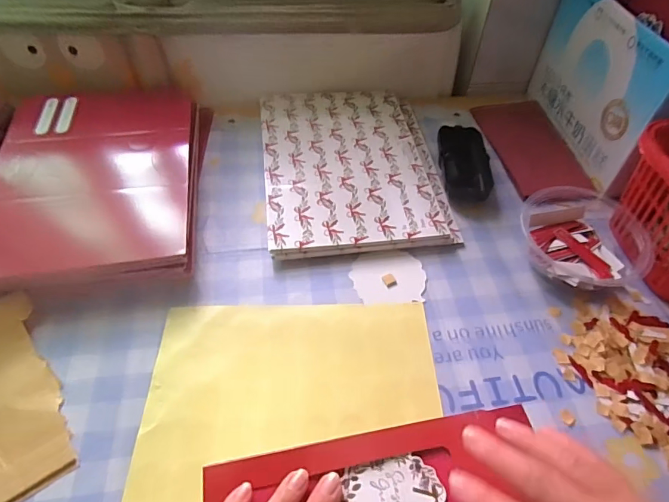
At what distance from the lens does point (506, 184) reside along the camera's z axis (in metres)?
0.487

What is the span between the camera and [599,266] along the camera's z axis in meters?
0.386

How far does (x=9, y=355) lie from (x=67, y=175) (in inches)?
7.24

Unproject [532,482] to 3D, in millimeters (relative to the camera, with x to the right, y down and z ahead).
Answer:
(107, 125, 230)

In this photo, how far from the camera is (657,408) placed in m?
0.327

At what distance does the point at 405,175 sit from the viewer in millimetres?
471

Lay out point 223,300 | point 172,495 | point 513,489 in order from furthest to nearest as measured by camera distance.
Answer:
point 223,300 → point 172,495 → point 513,489

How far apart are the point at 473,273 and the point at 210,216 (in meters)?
0.269

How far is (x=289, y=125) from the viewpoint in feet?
1.710

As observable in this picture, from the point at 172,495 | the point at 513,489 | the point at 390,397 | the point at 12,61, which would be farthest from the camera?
the point at 12,61

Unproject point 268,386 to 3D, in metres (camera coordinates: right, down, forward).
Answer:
(-0.051, 0.105, 0.338)

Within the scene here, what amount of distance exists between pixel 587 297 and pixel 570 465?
0.194 metres

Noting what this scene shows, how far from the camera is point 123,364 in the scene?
0.347 metres

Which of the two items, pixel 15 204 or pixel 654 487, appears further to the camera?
pixel 15 204

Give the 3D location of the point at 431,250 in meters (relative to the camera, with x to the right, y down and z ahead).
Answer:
(0.096, 0.000, 0.426)

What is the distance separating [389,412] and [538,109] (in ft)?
1.535

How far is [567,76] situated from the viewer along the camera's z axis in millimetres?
513

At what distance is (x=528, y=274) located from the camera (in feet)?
1.353

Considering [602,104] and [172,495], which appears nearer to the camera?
[172,495]

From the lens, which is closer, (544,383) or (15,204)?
(544,383)

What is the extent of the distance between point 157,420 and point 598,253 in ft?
1.350

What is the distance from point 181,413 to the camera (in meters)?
0.319

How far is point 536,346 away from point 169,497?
0.299 metres
